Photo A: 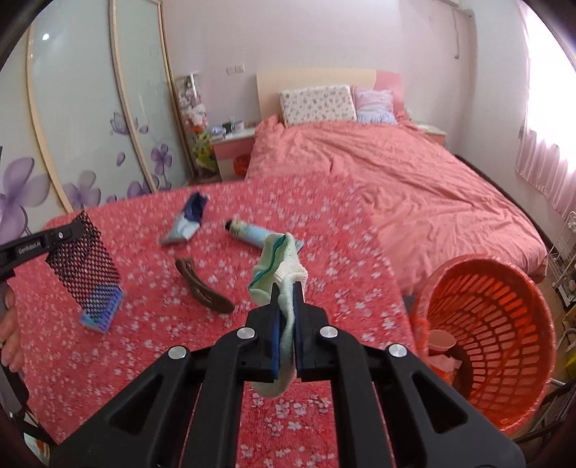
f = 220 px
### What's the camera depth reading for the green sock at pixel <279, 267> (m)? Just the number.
0.13

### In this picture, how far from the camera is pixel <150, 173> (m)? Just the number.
1.51

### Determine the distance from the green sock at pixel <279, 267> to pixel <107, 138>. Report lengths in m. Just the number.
1.59

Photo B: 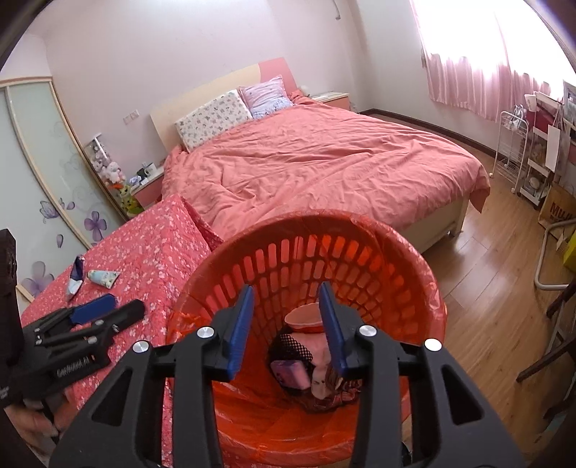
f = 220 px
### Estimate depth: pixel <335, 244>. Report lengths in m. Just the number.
0.28

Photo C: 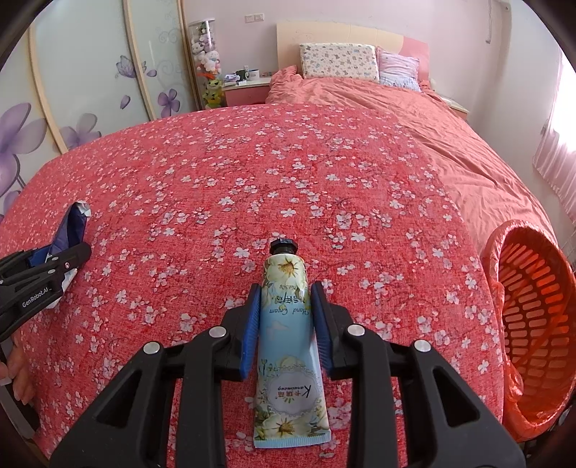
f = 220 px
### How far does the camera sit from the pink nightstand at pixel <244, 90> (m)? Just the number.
1.55

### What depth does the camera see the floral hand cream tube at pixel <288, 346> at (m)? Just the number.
0.09

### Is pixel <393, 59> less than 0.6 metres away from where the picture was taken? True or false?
false

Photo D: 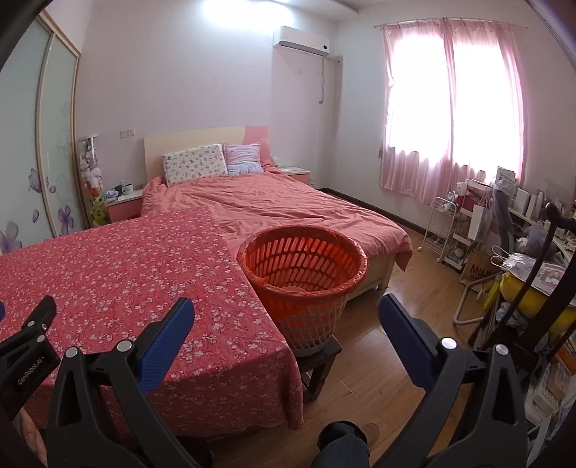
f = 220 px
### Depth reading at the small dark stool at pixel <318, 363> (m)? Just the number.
0.50

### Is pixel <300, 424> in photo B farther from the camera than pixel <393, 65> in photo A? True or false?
false

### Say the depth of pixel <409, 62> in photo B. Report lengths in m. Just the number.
1.58

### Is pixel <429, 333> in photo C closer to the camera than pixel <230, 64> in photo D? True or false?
true

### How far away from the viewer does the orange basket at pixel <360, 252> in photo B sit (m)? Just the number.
0.27

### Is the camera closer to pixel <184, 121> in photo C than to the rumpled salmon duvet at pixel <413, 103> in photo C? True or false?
true

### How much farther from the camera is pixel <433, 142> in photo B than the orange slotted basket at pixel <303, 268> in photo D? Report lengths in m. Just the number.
0.15

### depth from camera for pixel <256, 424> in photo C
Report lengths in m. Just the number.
0.07

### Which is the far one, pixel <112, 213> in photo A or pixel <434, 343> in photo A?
pixel <112, 213> in photo A

